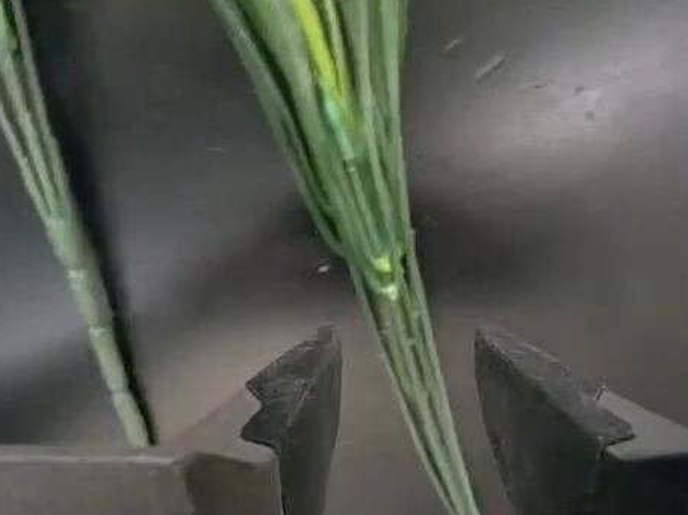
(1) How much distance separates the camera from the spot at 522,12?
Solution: It's about 12.2 cm away.
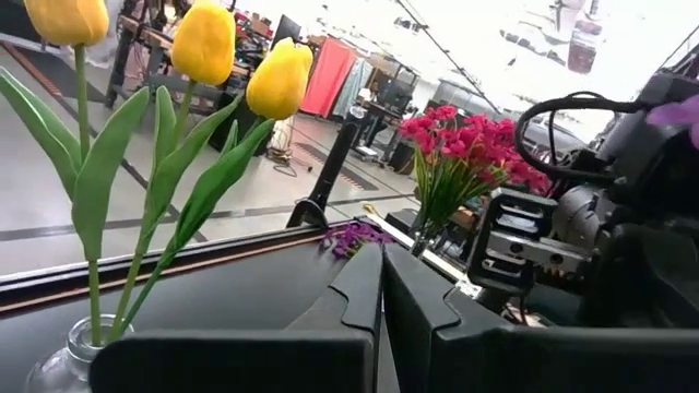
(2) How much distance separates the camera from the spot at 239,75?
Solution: It's about 368.4 cm away.
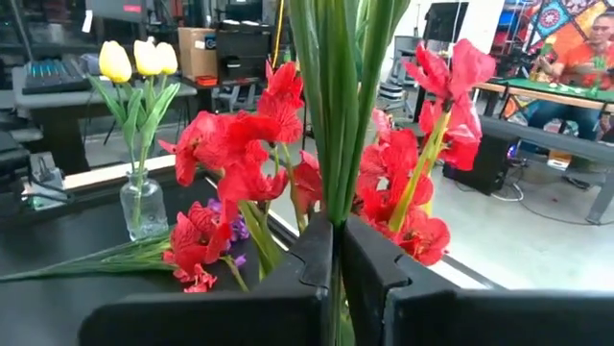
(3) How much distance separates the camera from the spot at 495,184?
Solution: It's about 259.7 cm away.
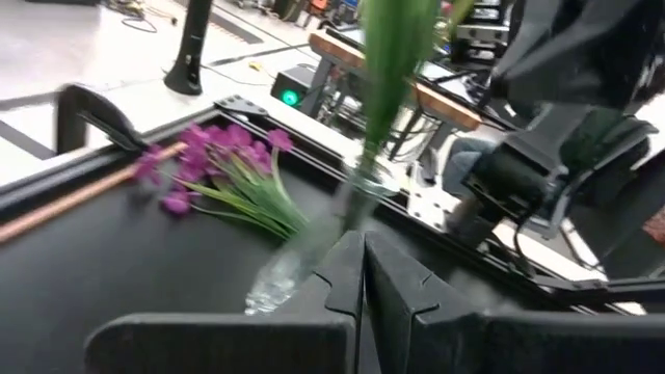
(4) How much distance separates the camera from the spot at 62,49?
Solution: It's about 206.7 cm away.
